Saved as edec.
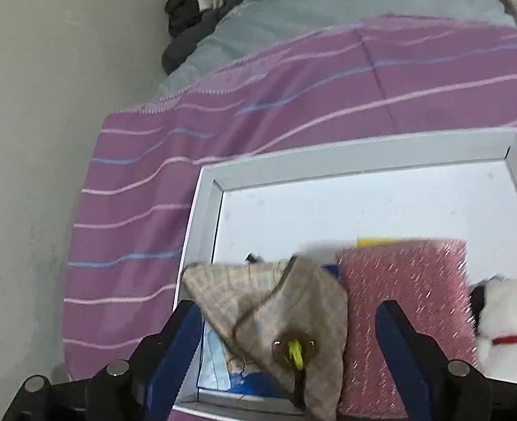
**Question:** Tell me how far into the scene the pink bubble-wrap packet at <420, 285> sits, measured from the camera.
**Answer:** 15.5 centimetres

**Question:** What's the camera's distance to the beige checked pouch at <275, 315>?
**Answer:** 16.7 centimetres

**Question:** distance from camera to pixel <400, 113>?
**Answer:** 23.1 centimetres

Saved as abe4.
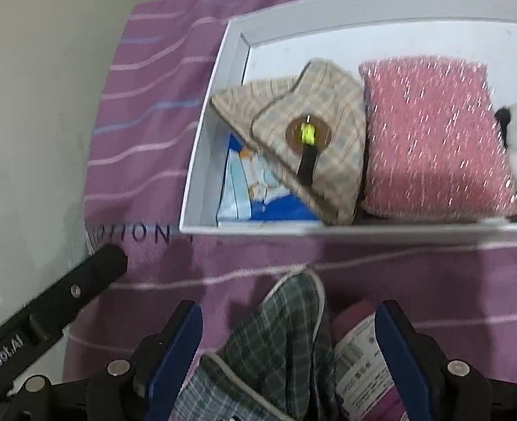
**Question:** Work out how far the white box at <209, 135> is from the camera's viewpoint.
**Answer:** 22.5 centimetres

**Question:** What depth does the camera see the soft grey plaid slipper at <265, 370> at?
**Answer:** 12.6 centimetres

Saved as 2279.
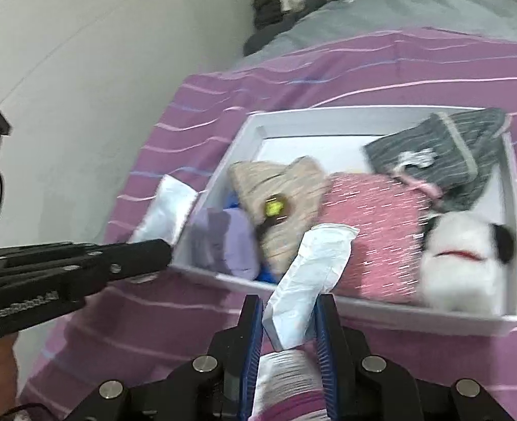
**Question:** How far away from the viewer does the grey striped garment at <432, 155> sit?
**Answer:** 20.3 centimetres

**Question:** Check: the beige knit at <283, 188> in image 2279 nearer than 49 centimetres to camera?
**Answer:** Yes

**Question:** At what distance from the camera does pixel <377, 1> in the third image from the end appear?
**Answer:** 39.9 centimetres

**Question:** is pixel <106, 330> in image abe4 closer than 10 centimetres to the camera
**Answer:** No

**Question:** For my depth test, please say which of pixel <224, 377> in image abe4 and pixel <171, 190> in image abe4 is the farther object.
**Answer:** Pixel <171, 190> in image abe4

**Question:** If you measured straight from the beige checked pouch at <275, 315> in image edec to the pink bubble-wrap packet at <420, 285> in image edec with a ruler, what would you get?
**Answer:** 8.3 centimetres

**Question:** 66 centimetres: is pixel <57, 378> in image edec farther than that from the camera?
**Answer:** No

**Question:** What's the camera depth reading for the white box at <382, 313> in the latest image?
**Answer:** 17.0 centimetres

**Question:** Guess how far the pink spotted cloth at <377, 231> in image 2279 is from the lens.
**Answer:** 19.3 centimetres

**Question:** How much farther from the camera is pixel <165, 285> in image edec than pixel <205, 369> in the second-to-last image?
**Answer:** 11.1 centimetres

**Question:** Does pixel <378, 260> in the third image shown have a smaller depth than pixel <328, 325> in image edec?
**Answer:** No

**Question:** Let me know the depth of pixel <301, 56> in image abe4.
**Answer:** 24.3 centimetres

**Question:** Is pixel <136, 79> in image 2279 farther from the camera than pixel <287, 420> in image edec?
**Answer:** Yes

